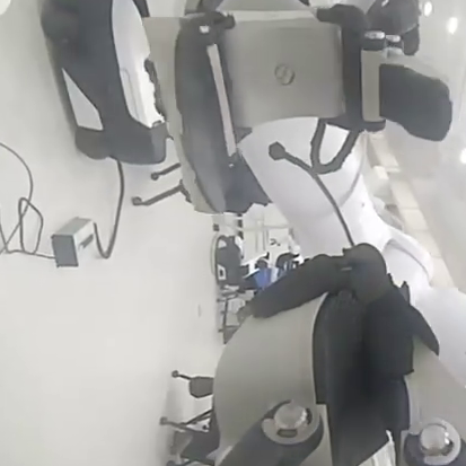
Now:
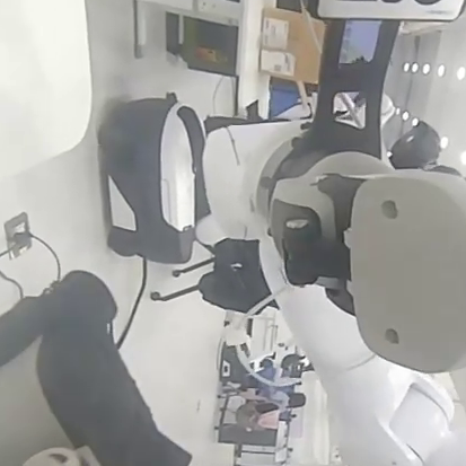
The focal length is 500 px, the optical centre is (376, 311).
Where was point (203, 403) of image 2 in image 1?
[204, 307]
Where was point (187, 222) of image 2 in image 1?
[156, 117]
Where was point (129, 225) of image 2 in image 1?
[94, 124]
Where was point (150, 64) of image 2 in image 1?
out of view
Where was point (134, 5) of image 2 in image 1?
out of view
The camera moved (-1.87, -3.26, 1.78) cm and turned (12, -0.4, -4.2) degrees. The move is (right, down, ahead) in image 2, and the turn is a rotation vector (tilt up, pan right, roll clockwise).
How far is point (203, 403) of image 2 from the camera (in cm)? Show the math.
Match in image 1: (204, 307)
Lens distortion: small
Corrected for the turn = (204, 307) rotated by (-12, 0.4, 4.2) degrees = (202, 400)
Disparity in y = 400 - 403 = -3 px, too small to triangulate
Depth ~ 459.0 cm
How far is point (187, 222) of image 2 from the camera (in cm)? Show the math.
Match in image 1: (156, 117)
Lens distortion: small
Corrected for the turn = (156, 117) rotated by (-12, 0.4, 4.2) degrees = (183, 216)
Disparity in y = 216 - 222 = -6 px, too small to triangulate
Depth ~ 238.5 cm
